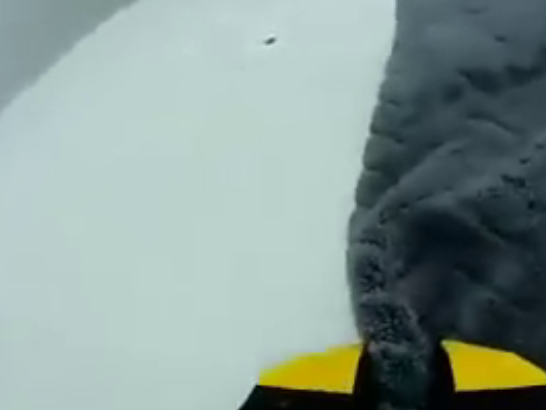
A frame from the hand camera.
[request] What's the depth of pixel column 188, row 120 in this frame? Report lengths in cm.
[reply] 30.0 centimeters
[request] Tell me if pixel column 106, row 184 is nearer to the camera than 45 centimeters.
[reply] yes
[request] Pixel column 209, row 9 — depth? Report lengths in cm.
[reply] 47.0 centimeters
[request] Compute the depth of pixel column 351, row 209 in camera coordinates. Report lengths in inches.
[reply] 7.0 inches
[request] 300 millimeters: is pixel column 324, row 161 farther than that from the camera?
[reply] no
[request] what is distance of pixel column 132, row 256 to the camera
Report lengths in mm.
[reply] 232 millimeters
